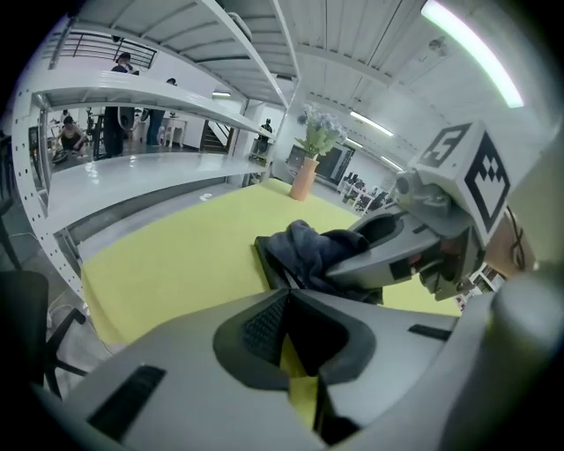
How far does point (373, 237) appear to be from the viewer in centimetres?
13.8

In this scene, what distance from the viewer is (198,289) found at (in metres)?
0.103

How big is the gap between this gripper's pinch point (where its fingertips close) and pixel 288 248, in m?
0.044

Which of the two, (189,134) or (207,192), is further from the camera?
(189,134)

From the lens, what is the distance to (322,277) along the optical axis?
0.127 m

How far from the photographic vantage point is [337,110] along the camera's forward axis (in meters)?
2.899

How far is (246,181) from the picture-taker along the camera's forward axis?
7.821 ft

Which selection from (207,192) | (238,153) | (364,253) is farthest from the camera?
(238,153)

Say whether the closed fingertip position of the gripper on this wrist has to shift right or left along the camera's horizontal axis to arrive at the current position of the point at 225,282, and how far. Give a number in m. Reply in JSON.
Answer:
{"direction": "left", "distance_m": 0.065}

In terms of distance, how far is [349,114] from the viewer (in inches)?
113.16

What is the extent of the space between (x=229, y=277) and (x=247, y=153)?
6.918 ft

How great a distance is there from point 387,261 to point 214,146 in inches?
185.78

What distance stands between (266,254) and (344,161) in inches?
242.42

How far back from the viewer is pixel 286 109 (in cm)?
132.8

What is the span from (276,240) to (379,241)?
4.33 inches

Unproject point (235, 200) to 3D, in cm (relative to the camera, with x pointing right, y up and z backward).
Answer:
(-9.8, 5.2, -27.1)

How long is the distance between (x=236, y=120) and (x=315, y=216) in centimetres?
84.3

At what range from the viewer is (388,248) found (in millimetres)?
90

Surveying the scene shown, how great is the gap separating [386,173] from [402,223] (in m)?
6.709

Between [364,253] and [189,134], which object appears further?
[189,134]

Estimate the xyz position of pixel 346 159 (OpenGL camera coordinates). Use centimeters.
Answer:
(273.6, 274.3, -495.9)

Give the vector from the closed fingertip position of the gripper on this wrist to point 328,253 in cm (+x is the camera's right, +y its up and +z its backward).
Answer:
(3.8, 2.5, -1.6)

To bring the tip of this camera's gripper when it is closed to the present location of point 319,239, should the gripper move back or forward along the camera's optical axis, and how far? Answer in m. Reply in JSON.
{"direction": "forward", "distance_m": 0.023}

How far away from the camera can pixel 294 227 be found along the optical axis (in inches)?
6.03

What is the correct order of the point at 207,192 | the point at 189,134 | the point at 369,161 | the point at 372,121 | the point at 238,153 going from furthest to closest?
the point at 369,161 → the point at 189,134 → the point at 372,121 → the point at 238,153 → the point at 207,192

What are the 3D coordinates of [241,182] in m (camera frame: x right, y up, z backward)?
(-0.663, 0.697, -2.098)

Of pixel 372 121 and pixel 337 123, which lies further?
pixel 372 121
